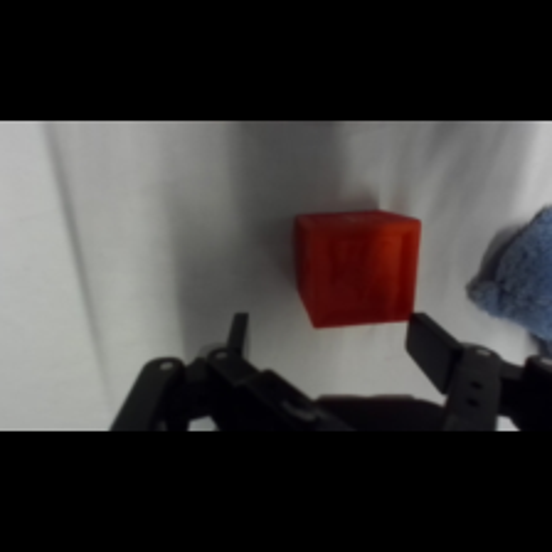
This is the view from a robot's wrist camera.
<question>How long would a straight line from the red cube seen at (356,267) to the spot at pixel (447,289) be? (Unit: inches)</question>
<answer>About 4.1 in, straight-line.</answer>
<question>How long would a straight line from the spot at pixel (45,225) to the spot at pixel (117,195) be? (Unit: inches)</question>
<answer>About 1.9 in, straight-line.</answer>
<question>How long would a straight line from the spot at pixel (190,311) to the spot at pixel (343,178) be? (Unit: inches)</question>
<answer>About 5.3 in, straight-line.</answer>
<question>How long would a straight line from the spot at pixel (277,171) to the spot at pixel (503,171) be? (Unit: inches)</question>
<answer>About 5.6 in, straight-line.</answer>
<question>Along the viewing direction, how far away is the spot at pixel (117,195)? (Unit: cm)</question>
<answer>Maybe 18.2 cm.</answer>
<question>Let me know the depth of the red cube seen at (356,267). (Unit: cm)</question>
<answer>Looks like 14.6 cm.</answer>
